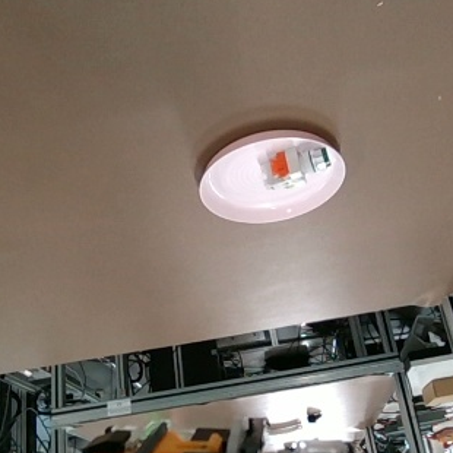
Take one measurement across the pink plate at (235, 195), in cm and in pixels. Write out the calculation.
Physical span: about 17.7 cm
Edge pixels: (200, 186), (344, 166)
Apparent span = sqrt((344 - 200)^2 + (186 - 166)^2) = 145 px
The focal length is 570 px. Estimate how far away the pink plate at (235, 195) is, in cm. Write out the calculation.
Depth = focal length * physical span / apparent span = 570 * 17.7 / 145 = 69.6 cm
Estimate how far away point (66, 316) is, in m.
1.02
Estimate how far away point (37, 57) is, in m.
0.49
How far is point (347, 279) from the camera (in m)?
1.06
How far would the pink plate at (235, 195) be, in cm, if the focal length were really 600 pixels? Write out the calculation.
Depth = focal length * physical span / apparent span = 600 * 17.7 / 145 = 73.2 cm
